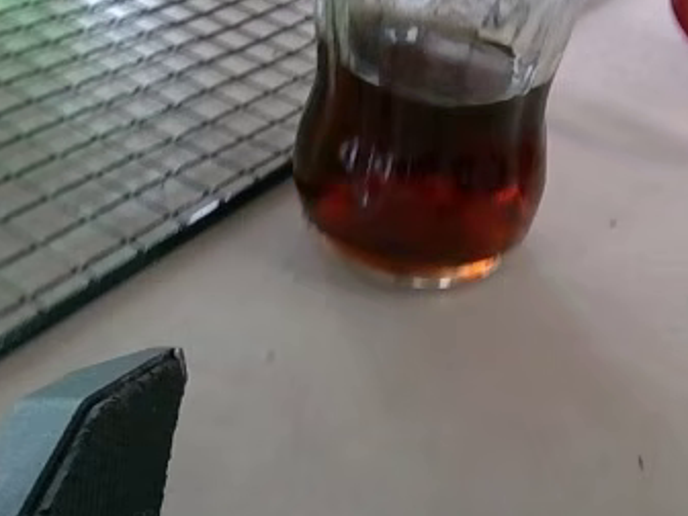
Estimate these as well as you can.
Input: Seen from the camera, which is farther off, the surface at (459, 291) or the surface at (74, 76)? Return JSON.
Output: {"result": "surface at (74, 76)"}
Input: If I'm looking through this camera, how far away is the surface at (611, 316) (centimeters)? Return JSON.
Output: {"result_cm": 17.7}
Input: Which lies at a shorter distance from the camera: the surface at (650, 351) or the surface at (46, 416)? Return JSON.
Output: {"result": "surface at (46, 416)"}
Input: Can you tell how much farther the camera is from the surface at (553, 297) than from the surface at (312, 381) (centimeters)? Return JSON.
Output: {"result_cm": 2.7}
